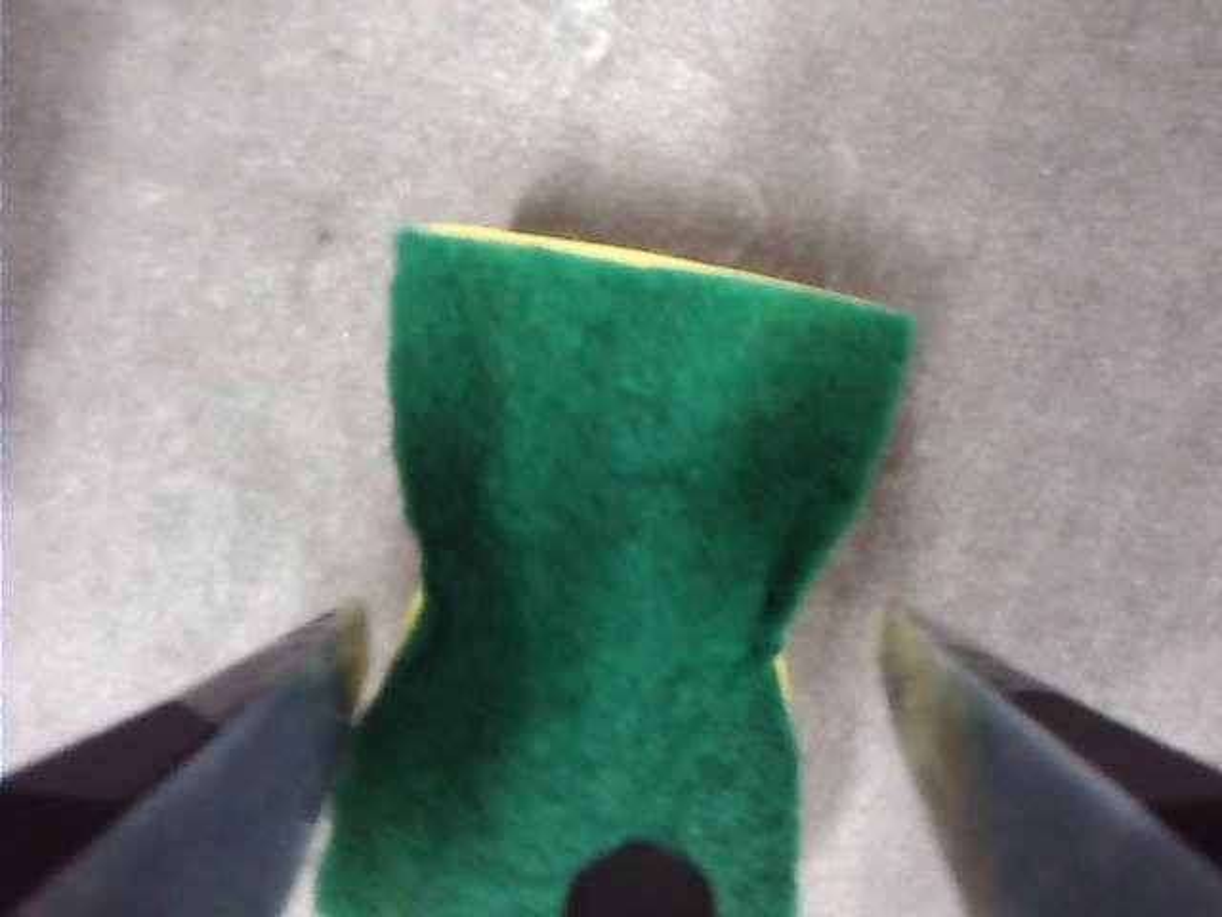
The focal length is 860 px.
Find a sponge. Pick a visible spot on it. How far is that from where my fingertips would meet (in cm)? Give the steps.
Where the fingertips would meet: pixel (625, 622), depth ≈ 13.4 cm
Sponge: pixel (631, 575), depth ≈ 11.2 cm
Ahead = object depth - fingertip depth = 11.2 - 13.4 = -2.2 cm
Right of the fingertips ≈ 0.1 cm
Down from the fingertips ≈ -1.0 cm
Straight-line distance = √(ahead² + right² + down²) = √((-2.2)² + 0.1² + (-1.0)²) = 2.4 cm
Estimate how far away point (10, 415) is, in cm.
15.2
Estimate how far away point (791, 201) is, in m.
0.142
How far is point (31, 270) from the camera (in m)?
0.150
